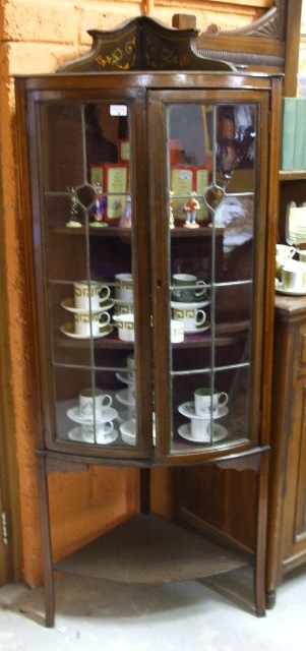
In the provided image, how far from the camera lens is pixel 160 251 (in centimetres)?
158

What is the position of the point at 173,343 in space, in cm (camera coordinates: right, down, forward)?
(5, 4, 168)

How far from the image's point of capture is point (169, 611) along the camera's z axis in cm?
197

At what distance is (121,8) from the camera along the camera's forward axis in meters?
1.81

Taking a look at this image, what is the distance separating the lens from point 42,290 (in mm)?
1663

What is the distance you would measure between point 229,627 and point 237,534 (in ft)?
0.88

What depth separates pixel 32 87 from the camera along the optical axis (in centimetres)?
152

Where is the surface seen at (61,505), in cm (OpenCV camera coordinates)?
(-28, 56, 208)

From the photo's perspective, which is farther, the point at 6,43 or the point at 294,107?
the point at 294,107

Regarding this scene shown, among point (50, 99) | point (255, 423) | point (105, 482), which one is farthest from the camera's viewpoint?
point (105, 482)

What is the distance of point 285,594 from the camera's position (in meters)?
2.04

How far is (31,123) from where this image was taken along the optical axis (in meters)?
1.55

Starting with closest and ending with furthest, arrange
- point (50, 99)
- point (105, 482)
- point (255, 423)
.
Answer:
point (50, 99) → point (255, 423) → point (105, 482)

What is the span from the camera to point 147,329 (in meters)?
1.63

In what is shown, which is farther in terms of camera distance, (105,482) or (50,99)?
(105,482)

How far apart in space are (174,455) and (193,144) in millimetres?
770

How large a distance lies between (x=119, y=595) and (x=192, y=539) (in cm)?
28

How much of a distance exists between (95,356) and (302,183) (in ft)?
3.06

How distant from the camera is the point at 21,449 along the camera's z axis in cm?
195

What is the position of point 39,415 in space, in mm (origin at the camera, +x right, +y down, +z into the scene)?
(-298, 235, 1760)

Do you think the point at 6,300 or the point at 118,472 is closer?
the point at 6,300

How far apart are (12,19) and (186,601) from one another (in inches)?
65.8

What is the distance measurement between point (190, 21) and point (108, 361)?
3.21ft
